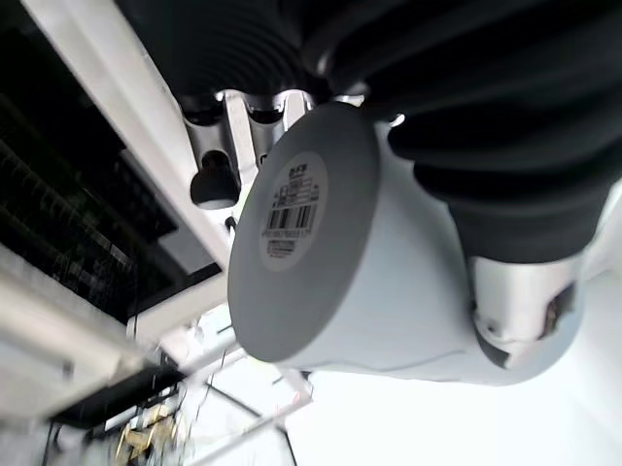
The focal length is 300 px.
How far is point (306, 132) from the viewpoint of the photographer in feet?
0.313

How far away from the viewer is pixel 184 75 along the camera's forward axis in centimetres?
8.5

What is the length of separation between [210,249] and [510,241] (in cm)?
63.7

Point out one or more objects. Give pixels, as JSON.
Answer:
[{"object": "cup", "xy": [301, 222]}]

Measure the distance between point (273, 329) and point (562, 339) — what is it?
85mm

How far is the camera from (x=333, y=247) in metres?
0.072

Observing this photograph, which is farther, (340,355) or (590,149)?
(340,355)

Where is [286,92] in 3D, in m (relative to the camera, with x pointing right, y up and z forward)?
(-0.011, 0.054, 0.105)

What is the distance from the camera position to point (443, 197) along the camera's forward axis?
6.3cm

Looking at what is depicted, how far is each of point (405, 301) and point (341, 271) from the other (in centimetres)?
1.9

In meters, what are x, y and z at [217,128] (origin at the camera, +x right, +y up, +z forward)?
(-0.040, 0.049, 0.123)

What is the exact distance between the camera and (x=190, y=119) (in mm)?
115

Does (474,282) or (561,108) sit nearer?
(561,108)

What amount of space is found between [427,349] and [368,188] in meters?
0.048

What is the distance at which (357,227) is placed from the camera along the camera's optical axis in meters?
0.068

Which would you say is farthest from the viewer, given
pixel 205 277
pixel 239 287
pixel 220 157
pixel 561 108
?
pixel 205 277

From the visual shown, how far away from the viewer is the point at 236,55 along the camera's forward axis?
0.245 ft

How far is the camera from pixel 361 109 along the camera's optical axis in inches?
2.96
